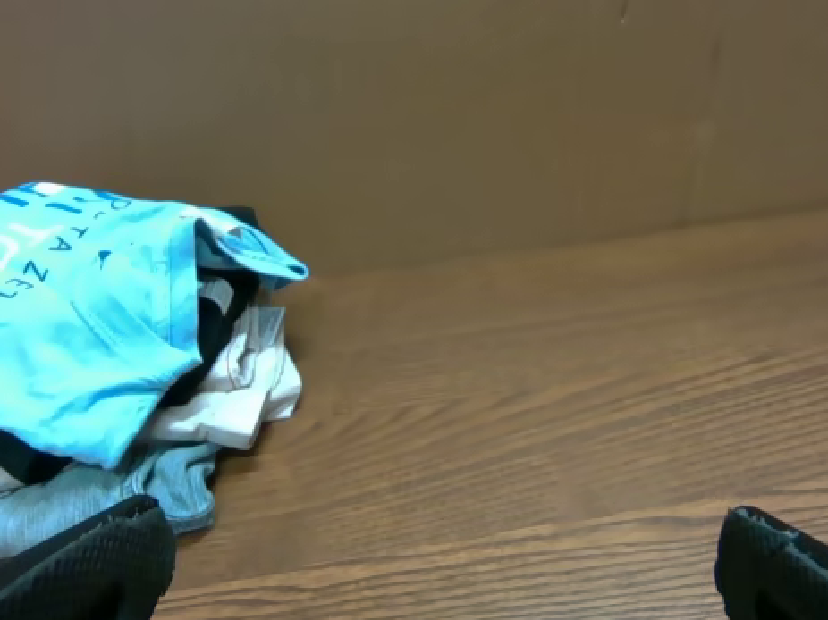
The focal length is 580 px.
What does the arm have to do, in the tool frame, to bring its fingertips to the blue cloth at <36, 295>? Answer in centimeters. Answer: You'd move 24.7cm left, 6.6cm down and 24.8cm forward.
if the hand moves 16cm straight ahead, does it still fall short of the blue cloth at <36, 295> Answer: Yes
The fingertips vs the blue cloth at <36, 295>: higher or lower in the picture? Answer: The fingertips are lower in the picture.
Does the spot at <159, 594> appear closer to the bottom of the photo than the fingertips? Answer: Yes.
